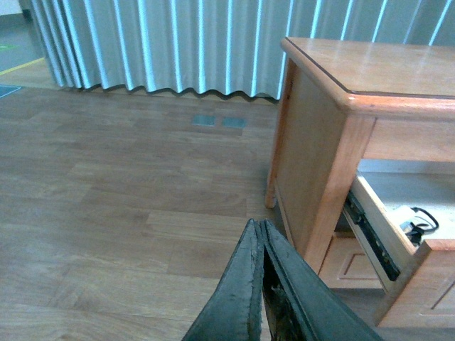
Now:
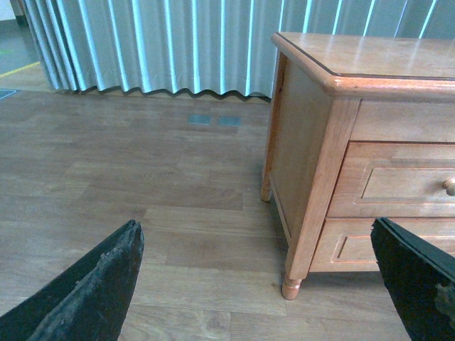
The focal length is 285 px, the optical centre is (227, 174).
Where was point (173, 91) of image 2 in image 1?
[178, 90]
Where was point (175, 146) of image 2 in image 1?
[178, 148]
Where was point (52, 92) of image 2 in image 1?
[56, 90]
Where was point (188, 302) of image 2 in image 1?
[189, 313]
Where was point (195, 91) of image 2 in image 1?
[200, 91]
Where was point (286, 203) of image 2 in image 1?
[291, 214]
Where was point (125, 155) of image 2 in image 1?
[128, 156]
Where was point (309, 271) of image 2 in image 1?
hidden
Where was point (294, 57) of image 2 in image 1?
[305, 67]
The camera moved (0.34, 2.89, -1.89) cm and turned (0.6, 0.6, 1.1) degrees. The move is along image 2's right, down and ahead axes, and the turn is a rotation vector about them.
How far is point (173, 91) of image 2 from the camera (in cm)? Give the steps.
In image 1: (178, 90)
Lens distortion: small
With the camera's turn undone = (178, 90) rotated by (-0.6, -0.6, -1.1) degrees = (173, 94)
Shift in y = 94 - 91 = 3 px, too small to triangulate
Depth by eye: about 196.3 cm
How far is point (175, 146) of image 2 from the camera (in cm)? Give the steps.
In image 1: (178, 148)
Lens distortion: small
With the camera's turn undone = (178, 148) rotated by (-0.6, -0.6, -1.1) degrees = (175, 152)
Shift in y = 152 - 146 = 6 px, too small to triangulate
Depth by eye: about 134.1 cm
